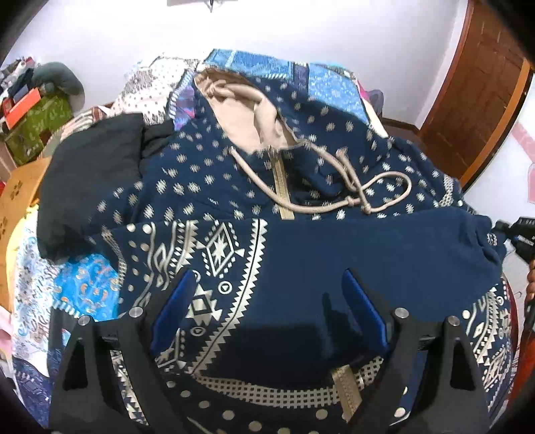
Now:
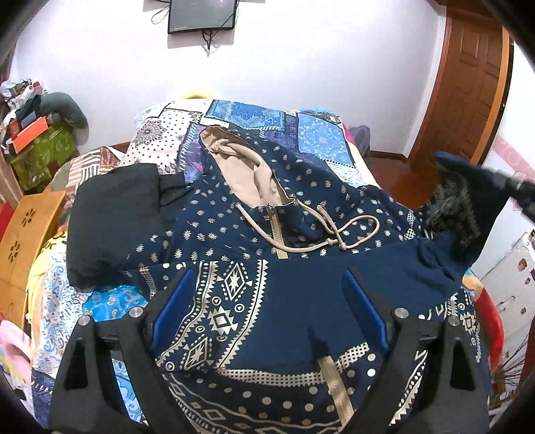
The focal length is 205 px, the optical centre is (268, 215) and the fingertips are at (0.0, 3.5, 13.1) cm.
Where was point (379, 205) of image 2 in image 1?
[409, 162]
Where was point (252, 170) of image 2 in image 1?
[253, 110]
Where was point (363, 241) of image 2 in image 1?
[392, 205]
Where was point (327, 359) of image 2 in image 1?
[344, 369]
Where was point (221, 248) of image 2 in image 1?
[204, 204]
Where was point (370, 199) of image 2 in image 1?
[398, 154]
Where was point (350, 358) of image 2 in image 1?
[374, 371]
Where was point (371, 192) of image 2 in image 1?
[399, 146]
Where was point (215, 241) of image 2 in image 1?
[197, 195]
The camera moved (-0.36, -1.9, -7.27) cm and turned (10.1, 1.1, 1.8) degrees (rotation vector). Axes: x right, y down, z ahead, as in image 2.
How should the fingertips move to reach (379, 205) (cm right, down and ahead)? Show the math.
Match in image 1: (409, 162)
Lens distortion: too large to triangulate
Estimated depth ≈ 30.3 cm
Right of the camera ≈ 18.4 cm
Down from the camera ≈ -1.7 cm
From the fingertips = (right, down, depth) − fingertips = (18.4, -1.7, 30.3) − (0.0, 3.5, 13.1) = (18.4, -5.2, 17.2) cm
Between the fingers? no
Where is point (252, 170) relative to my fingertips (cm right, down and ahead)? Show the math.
Match in image 1: (253, 110)
Lens distortion: too large to triangulate
Estimated depth ≈ 36.8 cm
Right of the camera = (x − centre x) × depth ÷ focal length = (252 − 268) × 36.8 ÷ 205 = -2.9 cm
Down from the camera = (y − centre y) × depth ÷ focal length = (170 − 215) × 36.8 ÷ 205 = -8.1 cm
From the fingertips = (right, down, depth) − fingertips = (-2.9, -8.1, 36.8) − (0.0, 3.5, 13.1) = (-2.9, -11.6, 23.7) cm
Between the fingers? no
